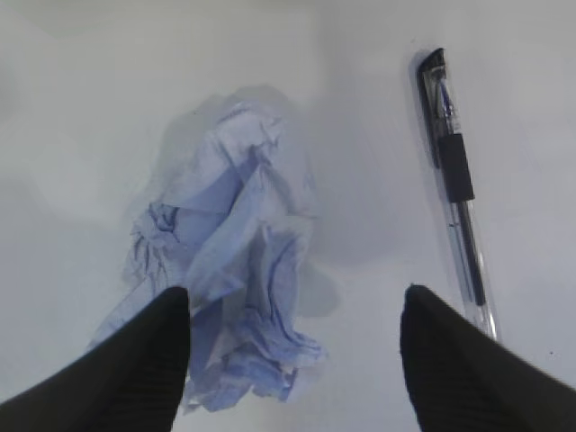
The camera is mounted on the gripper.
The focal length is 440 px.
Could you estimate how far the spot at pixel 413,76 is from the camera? ~0.202m.
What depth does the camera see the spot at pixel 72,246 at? ~0.178m.
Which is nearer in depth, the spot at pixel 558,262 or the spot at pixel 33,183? The spot at pixel 33,183.
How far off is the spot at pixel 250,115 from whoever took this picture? ~0.168m.
